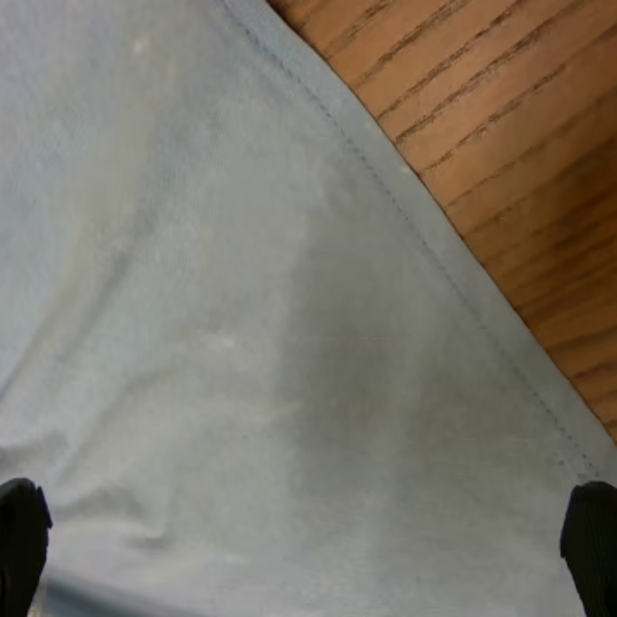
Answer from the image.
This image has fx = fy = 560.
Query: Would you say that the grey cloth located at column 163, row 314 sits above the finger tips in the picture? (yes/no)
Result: yes
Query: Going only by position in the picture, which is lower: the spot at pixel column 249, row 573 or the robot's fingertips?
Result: the spot at pixel column 249, row 573
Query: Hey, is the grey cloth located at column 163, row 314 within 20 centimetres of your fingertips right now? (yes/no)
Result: yes
